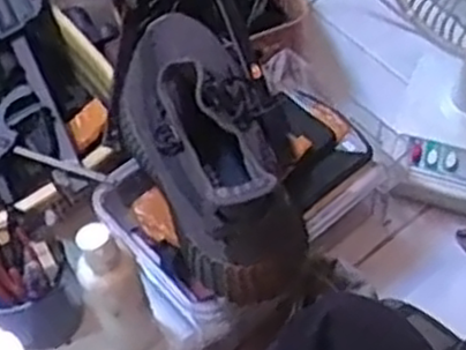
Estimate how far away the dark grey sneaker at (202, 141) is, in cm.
69.2
